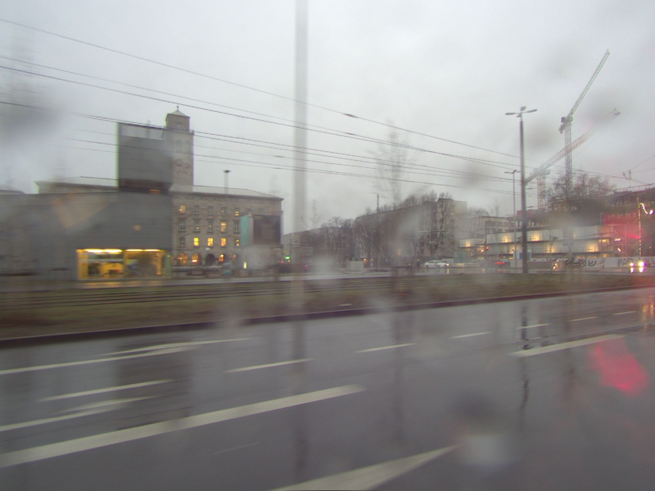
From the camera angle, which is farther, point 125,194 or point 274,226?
point 125,194

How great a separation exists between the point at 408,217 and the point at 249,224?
39.4 m

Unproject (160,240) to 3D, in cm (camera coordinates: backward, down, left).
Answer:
(-3741, -44, 1537)

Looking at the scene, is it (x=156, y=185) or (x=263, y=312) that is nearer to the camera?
(x=263, y=312)

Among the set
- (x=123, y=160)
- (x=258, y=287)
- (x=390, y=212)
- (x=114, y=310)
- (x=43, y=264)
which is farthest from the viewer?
(x=123, y=160)

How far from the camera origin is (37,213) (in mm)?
33263

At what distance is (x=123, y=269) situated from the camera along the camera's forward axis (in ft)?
118

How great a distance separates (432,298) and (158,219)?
31.8 metres

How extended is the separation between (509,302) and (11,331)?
42.6ft

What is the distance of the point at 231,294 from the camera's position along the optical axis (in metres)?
14.7

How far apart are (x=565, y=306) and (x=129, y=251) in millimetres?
33822

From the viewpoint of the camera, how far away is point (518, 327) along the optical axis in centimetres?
824

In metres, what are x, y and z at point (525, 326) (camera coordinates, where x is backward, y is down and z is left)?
(-8.48, 1.65, -4.20)

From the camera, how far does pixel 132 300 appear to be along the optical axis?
42.7 feet

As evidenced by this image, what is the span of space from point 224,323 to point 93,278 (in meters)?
32.1

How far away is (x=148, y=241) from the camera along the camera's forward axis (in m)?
37.0

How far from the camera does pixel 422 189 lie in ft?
43.9

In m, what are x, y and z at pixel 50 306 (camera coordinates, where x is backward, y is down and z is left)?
(-11.78, 1.70, 8.03)

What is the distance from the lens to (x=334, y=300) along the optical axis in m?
12.3

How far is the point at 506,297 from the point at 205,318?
956cm

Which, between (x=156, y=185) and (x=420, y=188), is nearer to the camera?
(x=420, y=188)

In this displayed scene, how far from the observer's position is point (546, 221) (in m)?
34.7

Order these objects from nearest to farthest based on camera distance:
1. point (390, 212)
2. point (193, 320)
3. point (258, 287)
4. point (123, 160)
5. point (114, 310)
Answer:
point (193, 320) < point (114, 310) < point (390, 212) < point (258, 287) < point (123, 160)
